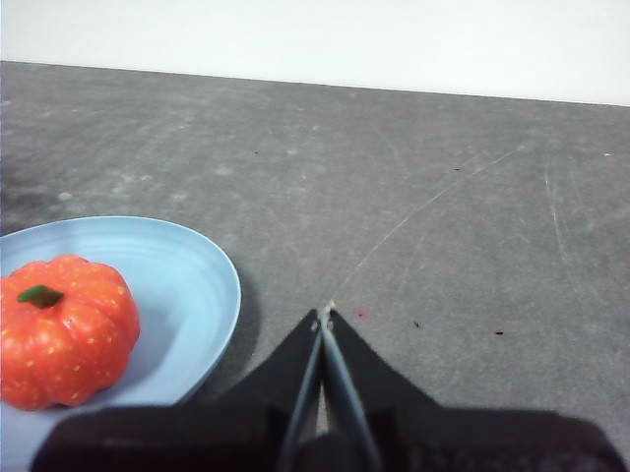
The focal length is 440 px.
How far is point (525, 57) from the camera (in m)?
0.67
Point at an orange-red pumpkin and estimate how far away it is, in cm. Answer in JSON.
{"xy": [62, 331], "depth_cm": 20.1}
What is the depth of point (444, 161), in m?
0.50
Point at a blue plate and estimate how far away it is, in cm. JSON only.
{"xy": [188, 285], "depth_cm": 30.5}
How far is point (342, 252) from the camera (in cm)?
35.2
